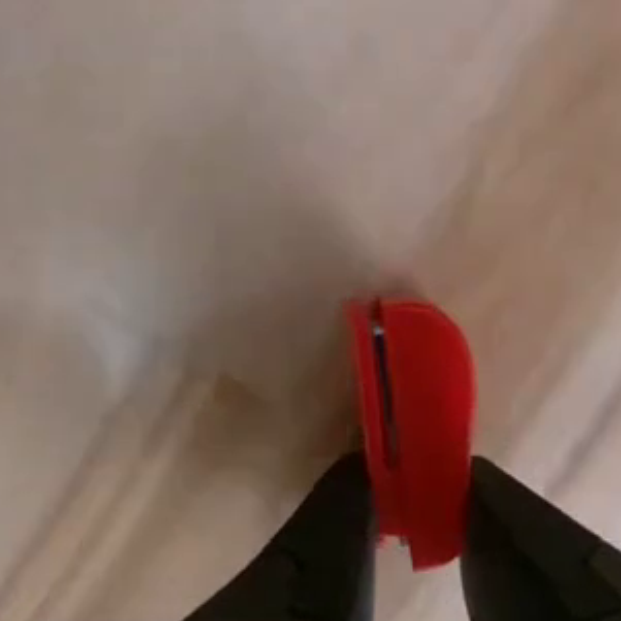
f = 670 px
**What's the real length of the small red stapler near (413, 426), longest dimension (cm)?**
4 cm.

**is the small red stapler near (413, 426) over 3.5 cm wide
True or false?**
False.

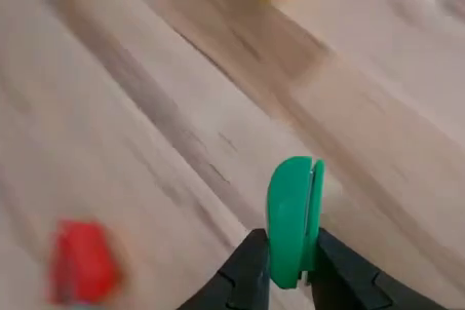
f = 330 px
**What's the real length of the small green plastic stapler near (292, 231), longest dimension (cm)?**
4 cm.

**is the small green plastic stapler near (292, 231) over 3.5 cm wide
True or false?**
False.

